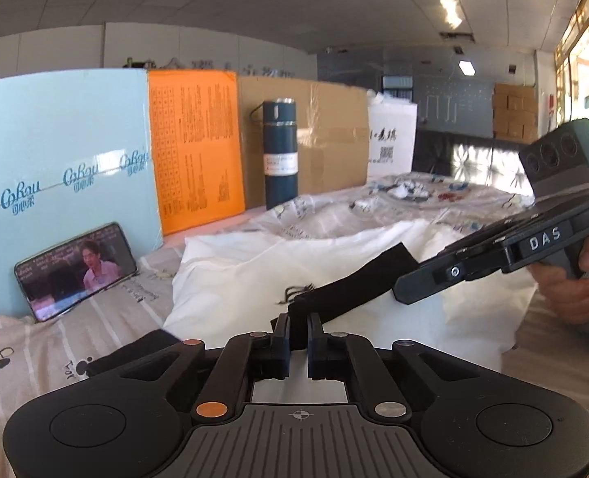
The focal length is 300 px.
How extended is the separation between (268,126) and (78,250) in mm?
384

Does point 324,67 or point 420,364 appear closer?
point 420,364

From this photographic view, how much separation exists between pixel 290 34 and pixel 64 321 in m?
5.43

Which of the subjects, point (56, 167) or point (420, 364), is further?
point (56, 167)

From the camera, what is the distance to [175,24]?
131.01 inches

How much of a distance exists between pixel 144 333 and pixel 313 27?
5121mm

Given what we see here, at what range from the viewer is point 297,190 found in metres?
0.60

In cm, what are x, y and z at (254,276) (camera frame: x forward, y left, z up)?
(30.8, 4.1, -3.8)

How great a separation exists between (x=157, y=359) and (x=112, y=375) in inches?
0.67

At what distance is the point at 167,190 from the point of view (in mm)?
483

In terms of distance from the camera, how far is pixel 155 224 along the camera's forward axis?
42.5 centimetres

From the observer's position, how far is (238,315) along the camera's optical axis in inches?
9.80

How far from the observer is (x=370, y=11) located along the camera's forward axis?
322.1cm

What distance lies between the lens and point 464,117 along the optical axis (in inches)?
190.11

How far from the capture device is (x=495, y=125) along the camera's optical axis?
3.12 meters

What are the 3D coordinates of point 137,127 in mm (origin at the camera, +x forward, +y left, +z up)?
(366, 220, 156)

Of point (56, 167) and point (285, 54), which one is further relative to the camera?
point (285, 54)

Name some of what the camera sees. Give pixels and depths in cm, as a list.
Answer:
- white sweatshirt (236, 279): 29.7 cm
- orange box (197, 149): 50.5 cm
- phone (76, 270): 29.2 cm
- cardboard box (334, 140): 73.1 cm
- light blue box (56, 169): 26.8 cm
- white bag (390, 137): 90.2 cm
